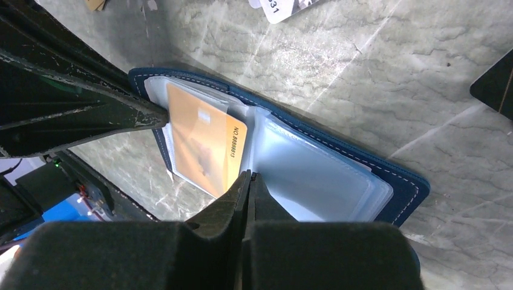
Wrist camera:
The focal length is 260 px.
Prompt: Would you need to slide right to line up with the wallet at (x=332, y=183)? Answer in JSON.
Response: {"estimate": true}

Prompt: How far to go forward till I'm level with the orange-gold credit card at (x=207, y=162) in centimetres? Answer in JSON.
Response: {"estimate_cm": 2.0}

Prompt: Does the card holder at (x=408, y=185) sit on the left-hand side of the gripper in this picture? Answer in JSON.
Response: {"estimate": false}

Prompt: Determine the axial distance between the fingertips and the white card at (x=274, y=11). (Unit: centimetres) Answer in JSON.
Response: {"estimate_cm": 2.0}

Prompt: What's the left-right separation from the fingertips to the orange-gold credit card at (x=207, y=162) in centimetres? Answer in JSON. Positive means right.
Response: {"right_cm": -3.0}

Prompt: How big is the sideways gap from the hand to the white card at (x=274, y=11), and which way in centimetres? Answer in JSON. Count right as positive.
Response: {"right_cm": 1.1}

